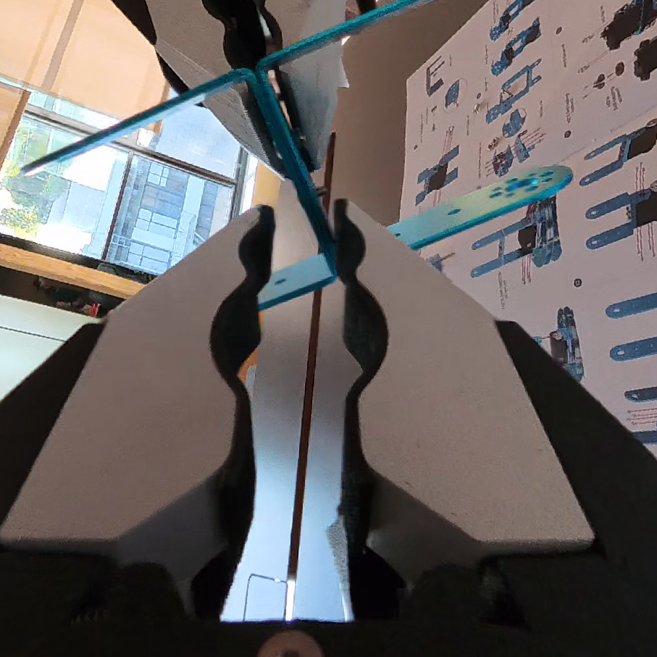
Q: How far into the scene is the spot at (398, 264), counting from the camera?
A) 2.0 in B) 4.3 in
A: B) 4.3 in
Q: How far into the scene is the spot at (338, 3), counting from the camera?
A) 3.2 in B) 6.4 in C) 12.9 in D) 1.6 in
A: B) 6.4 in
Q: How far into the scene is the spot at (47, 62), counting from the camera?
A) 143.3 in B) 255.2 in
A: A) 143.3 in
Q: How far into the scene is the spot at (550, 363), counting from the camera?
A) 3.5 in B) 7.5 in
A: A) 3.5 in
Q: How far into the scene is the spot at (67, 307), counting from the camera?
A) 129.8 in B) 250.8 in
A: A) 129.8 in
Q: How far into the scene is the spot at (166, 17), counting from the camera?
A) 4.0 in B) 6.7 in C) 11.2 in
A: B) 6.7 in
